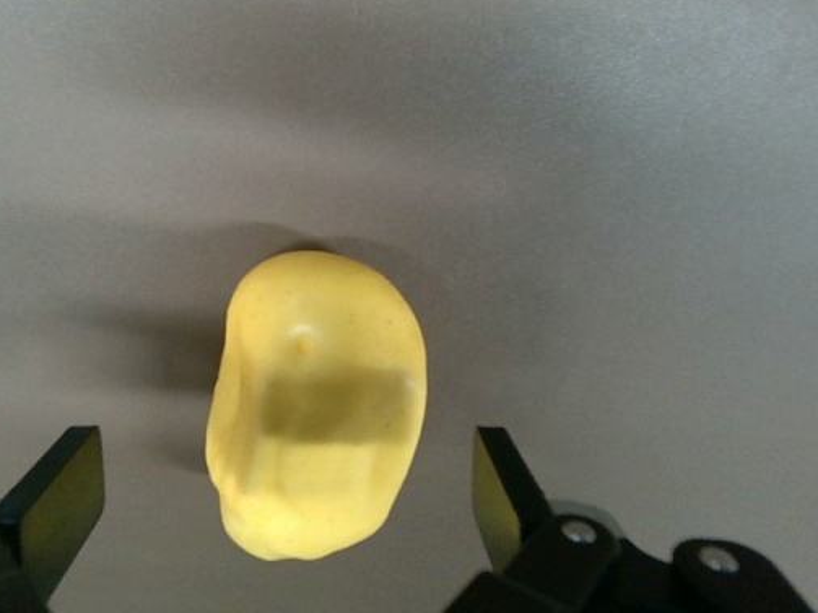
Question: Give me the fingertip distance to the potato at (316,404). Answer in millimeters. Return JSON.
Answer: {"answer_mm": 35}

